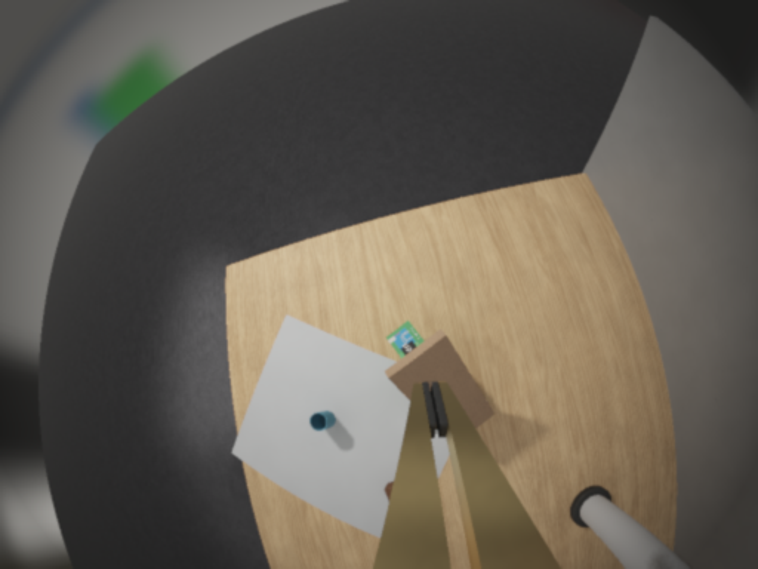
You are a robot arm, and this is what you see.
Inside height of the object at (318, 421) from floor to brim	44 mm
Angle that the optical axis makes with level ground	68 degrees
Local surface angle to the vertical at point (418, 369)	42 degrees
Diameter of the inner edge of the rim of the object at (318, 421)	33 mm
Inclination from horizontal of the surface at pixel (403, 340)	0 degrees
